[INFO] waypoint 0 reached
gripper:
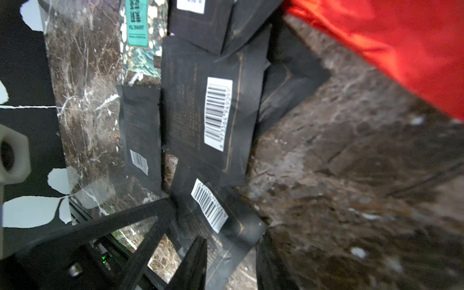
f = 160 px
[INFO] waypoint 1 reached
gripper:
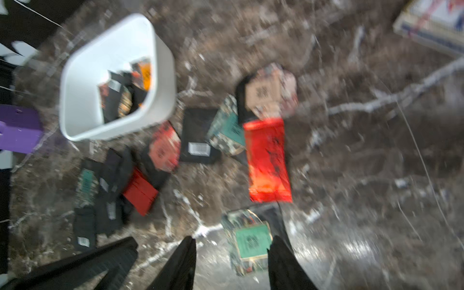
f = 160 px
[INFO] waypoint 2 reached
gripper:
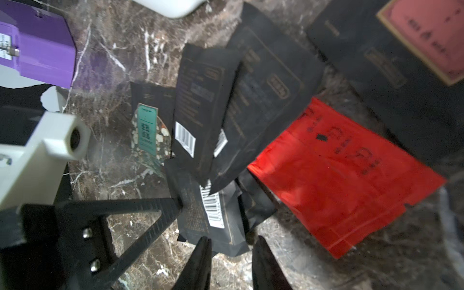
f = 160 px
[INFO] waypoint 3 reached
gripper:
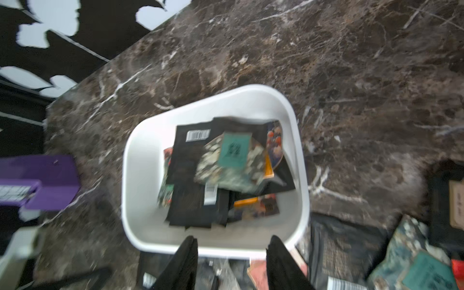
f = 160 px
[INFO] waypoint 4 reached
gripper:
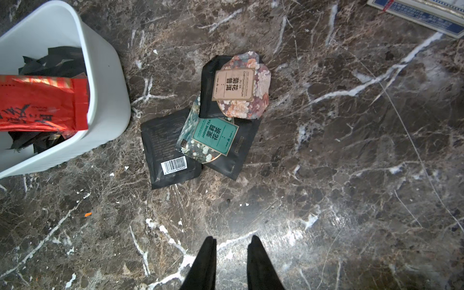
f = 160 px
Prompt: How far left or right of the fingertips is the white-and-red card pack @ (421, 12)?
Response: 7.3 inches right

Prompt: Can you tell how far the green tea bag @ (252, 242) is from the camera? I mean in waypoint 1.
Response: 8.7 inches

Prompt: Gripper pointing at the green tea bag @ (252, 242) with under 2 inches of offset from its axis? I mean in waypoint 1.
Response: no

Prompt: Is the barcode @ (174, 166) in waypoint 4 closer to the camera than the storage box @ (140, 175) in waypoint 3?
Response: yes

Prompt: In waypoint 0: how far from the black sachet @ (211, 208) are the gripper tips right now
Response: 1.1 inches

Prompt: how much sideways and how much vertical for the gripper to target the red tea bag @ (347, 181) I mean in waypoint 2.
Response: 2.1 inches right, 1.7 inches up

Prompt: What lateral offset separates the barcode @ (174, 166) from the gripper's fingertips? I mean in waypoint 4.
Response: 3.0 inches left

